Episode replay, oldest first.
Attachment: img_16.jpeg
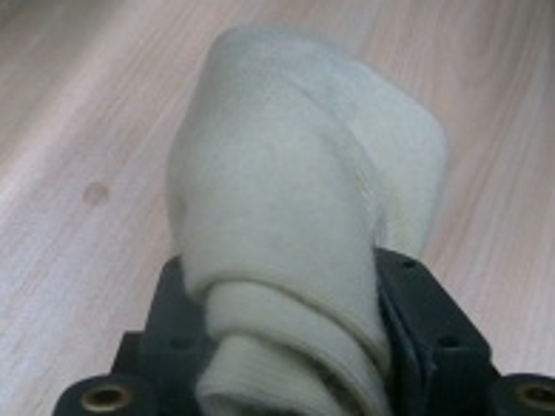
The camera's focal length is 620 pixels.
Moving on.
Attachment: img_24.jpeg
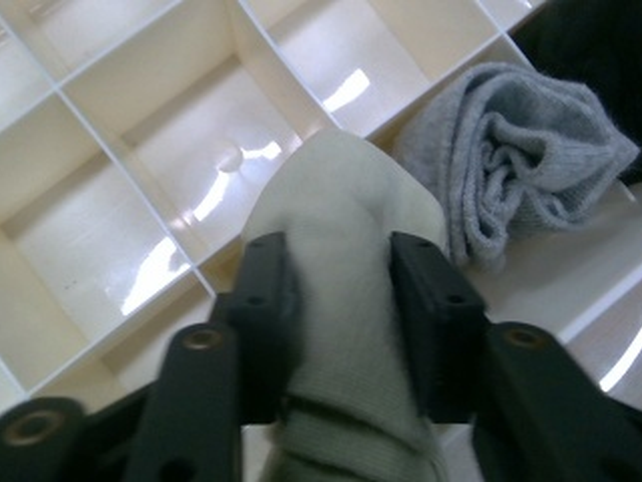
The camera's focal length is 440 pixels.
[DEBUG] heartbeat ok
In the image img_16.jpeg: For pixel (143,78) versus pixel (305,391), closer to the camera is pixel (305,391).
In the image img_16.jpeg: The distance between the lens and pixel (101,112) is 15.6 centimeters.
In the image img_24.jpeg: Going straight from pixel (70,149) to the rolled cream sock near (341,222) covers 10.9 centimeters.
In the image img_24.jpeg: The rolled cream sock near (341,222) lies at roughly 9.3 centimeters from the camera.
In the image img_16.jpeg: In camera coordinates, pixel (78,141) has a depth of 14.9 centimeters.
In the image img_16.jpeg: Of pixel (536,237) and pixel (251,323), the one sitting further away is pixel (536,237).
